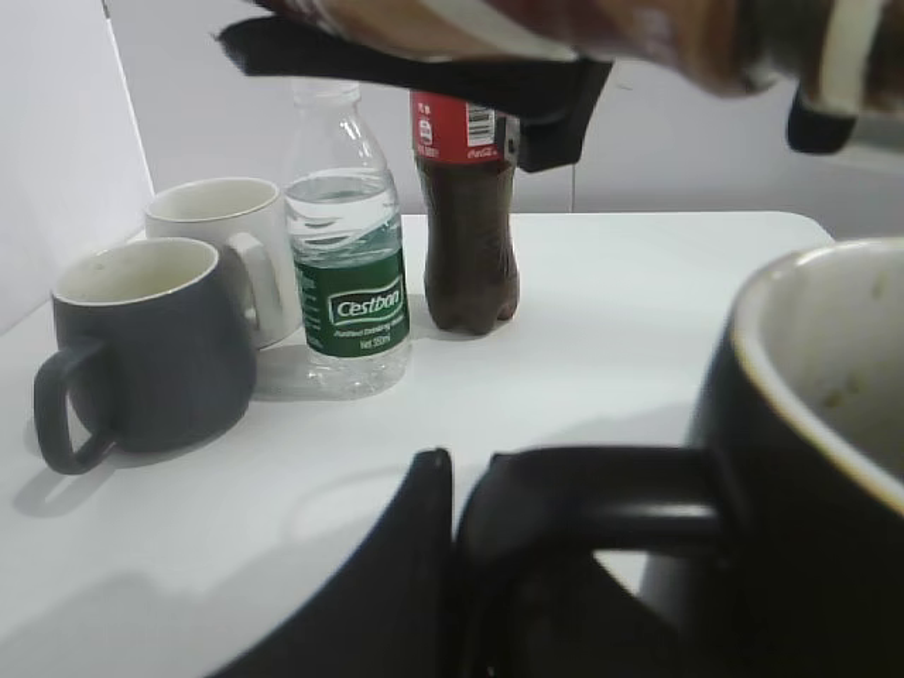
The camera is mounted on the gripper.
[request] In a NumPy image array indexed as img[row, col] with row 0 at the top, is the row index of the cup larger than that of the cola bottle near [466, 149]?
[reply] yes
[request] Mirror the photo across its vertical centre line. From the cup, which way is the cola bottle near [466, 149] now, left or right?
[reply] left
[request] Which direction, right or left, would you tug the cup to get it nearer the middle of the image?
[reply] right
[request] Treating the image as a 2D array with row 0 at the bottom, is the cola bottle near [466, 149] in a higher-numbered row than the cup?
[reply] yes
